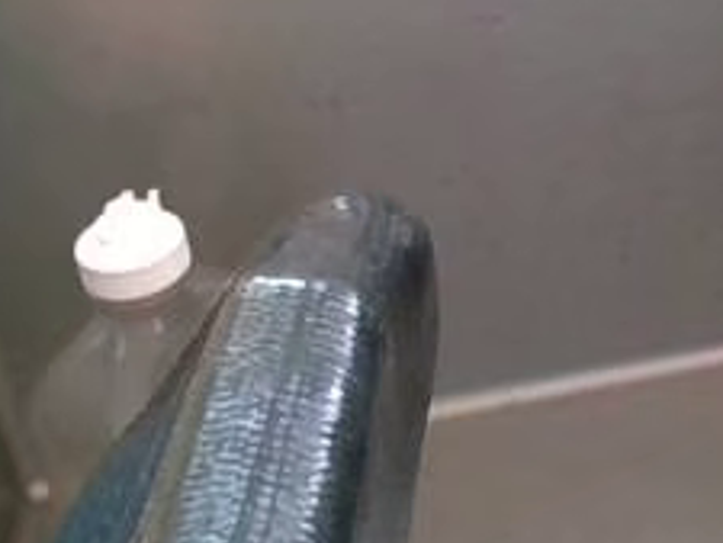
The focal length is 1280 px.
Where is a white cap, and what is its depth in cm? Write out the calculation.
Location: (136, 245)
Edge pixels: (77, 275), (180, 223)
Size in pixels = √((180 - 77)² + (275 - 223)²) = 115 px
Real size ≈ 3.0 cm
Depth = focal length × real size / size in pixels = 1280 × 3.0 / 115 = 33.4 cm
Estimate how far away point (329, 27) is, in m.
0.413
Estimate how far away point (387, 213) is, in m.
0.089
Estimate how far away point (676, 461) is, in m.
0.478
